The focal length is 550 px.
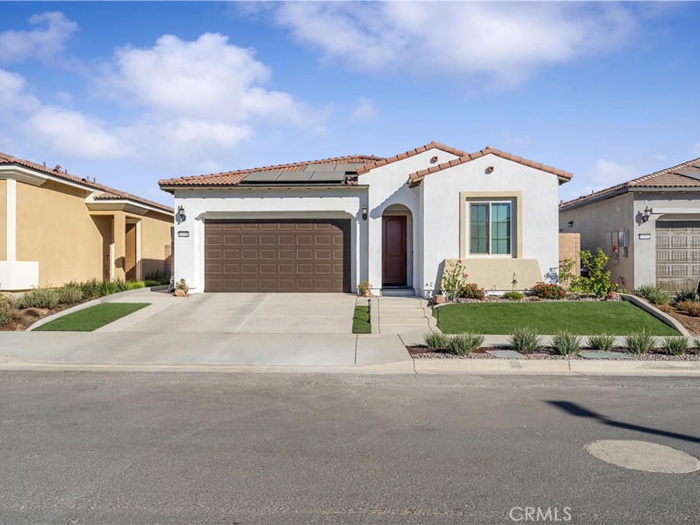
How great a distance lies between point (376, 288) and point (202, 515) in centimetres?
1372

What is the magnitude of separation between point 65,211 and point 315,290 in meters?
9.16

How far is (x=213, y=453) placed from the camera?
202 inches

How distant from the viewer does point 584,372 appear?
30.4ft

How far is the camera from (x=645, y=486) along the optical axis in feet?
14.5

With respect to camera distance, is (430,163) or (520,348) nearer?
(520,348)

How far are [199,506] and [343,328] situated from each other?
9.16 m

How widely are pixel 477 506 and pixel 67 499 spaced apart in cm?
305

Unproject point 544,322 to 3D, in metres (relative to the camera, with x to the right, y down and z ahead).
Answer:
(4.64, 1.44, 13.18)

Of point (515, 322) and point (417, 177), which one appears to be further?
point (417, 177)

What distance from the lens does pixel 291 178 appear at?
18.2 meters

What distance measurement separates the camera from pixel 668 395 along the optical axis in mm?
7554

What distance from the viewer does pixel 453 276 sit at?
1601cm

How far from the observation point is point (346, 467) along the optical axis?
4773 millimetres

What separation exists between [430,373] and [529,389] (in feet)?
5.67

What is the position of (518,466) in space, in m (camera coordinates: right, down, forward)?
(1.47, 1.77, 4.83)

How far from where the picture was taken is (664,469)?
4783 millimetres

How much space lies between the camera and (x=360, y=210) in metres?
17.7

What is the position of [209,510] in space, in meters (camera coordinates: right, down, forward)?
(-1.01, 1.78, 3.96)

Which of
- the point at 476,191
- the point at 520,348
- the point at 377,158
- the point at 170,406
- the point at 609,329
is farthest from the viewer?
the point at 377,158

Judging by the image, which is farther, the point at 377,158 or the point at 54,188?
the point at 377,158

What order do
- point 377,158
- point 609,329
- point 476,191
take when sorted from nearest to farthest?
point 609,329, point 476,191, point 377,158

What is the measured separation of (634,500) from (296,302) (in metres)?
12.5
